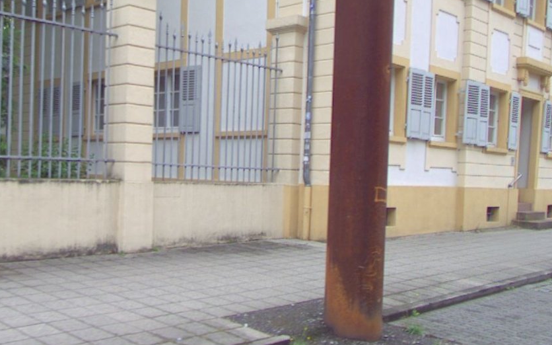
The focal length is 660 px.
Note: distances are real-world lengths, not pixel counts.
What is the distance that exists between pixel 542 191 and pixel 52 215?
14.8m

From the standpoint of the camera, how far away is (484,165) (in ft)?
53.8

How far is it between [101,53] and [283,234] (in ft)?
15.5

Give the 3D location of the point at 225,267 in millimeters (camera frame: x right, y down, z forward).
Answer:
(-653, 1152, 8363)

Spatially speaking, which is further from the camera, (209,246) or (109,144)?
(209,246)

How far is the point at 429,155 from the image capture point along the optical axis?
1459 centimetres

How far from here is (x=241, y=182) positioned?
10.9 m

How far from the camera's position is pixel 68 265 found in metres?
7.56

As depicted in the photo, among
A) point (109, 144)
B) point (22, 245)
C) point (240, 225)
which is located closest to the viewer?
point (22, 245)

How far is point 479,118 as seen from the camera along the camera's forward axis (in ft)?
51.9

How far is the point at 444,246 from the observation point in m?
12.2

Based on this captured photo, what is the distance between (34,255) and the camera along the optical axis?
307 inches

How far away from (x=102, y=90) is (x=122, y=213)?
65.1 inches

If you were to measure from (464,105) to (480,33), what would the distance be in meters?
1.58

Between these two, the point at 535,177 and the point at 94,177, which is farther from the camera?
the point at 535,177

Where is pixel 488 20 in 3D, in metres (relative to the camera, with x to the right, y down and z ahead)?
(4.62, -3.29, 16.30)

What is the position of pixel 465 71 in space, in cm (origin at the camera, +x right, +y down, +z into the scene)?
(402, -212, 1578)

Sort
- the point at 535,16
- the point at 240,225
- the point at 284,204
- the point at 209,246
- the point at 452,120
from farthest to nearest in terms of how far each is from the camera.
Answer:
the point at 535,16 > the point at 452,120 > the point at 284,204 > the point at 240,225 > the point at 209,246

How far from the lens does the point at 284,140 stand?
11943 millimetres

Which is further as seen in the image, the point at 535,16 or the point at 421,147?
the point at 535,16

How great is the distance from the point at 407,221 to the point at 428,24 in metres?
3.89

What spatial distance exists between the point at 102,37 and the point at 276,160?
14.1ft

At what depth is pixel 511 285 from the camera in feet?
30.9
